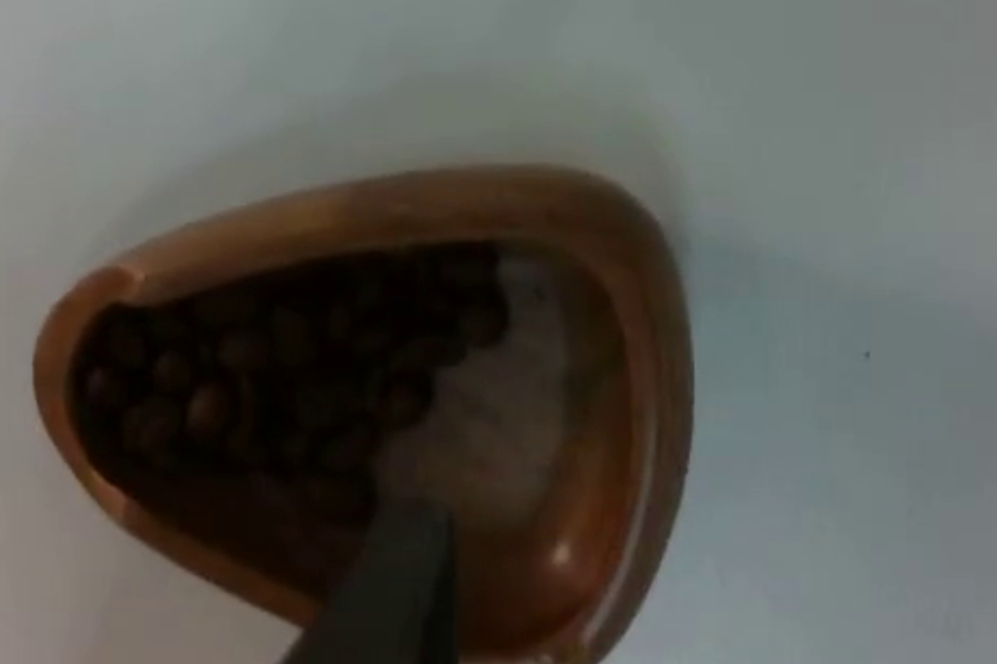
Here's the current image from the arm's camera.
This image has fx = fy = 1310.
Q: How wide must the gripper open to fit around the wooden cup near 613,392? A rough figure will do.
A: Approximately 9 cm
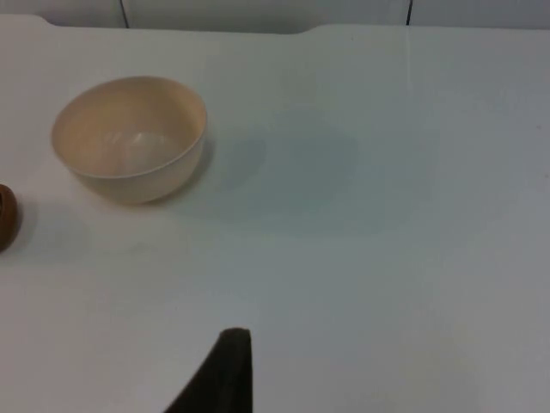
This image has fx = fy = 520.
Q: How wide must the gripper open to fit around the bowl near 130,138? A rough figure will do.
A: Approximately 14 cm
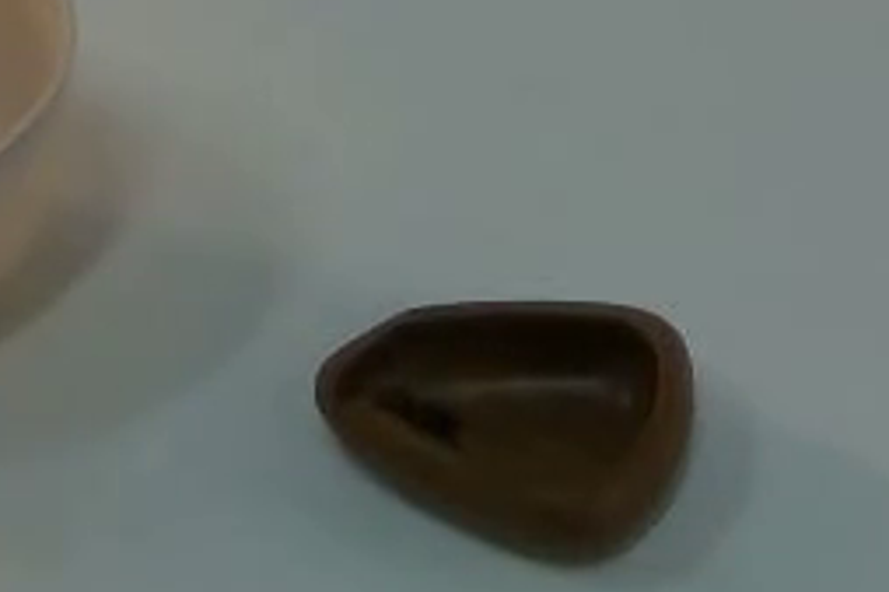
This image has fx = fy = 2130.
Q: How wide must the gripper open to fit around the cup near 526,488? A rough figure will do.
A: Approximately 9 cm
